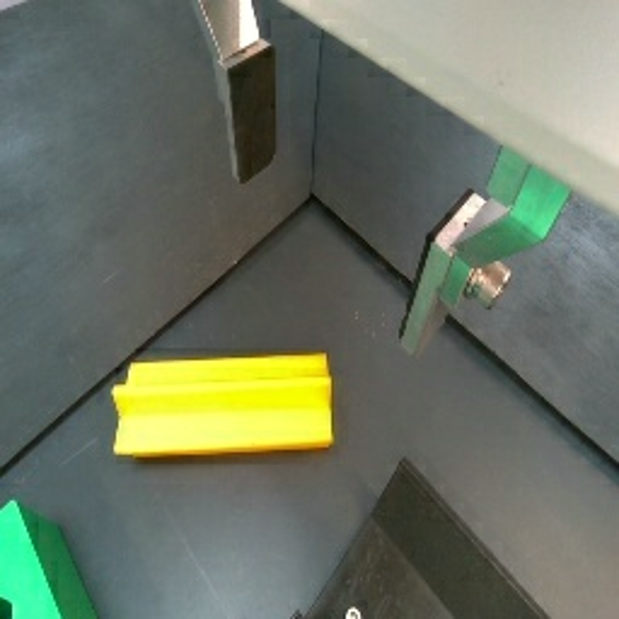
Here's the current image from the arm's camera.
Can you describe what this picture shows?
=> It shows a yellow ridged object in the corner of a dark grey enclosure, with gripper fingers above it, part of a green object at the lower left and a dark angular piece at the bottom.
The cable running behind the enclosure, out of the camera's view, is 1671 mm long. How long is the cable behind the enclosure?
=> The cable is 1671 mm long.
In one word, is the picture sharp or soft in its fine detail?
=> Soft
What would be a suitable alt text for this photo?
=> A ridged yellow piece lies on a dark grey surface near a robot's gripper fingers.
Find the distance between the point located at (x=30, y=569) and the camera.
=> about 21.1 centimeters
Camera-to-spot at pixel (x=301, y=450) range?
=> about 29.3 centimeters
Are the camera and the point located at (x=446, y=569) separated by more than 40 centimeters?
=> nope
